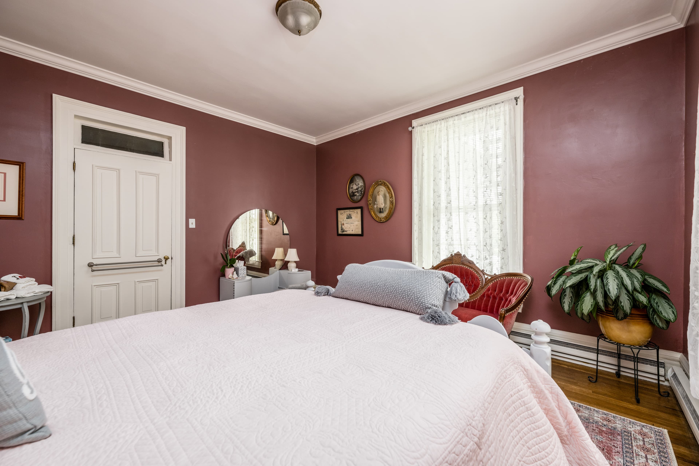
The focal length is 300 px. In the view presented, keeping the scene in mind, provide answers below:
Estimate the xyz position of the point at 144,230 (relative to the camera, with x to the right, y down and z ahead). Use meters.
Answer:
(-2.20, -0.03, 3.24)

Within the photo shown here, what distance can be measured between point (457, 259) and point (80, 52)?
4.00 meters

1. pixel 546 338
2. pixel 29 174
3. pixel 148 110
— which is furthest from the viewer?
pixel 148 110

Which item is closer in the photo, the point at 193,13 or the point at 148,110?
the point at 193,13

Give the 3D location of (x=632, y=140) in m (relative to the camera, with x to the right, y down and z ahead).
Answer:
(2.26, -0.74, 2.41)

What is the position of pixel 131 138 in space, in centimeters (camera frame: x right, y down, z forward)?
(-232, -100, 322)

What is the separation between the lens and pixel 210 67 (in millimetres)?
2844

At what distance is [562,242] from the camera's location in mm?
2725

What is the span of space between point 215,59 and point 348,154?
7.21ft

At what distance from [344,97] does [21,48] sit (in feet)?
9.39

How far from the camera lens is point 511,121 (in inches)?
118

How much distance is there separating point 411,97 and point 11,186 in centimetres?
391

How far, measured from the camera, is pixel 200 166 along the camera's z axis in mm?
3662

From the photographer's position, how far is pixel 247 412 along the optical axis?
0.85 metres

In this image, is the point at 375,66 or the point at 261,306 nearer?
the point at 261,306

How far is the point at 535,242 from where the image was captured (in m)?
2.87

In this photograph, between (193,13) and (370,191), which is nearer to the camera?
(193,13)

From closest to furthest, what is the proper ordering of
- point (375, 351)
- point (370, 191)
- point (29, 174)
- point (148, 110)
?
point (375, 351)
point (29, 174)
point (148, 110)
point (370, 191)

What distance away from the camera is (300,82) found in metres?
3.15

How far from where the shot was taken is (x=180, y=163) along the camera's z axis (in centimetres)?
348

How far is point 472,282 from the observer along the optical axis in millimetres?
3072

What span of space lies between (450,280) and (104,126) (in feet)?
11.8

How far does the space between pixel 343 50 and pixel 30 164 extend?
290 centimetres
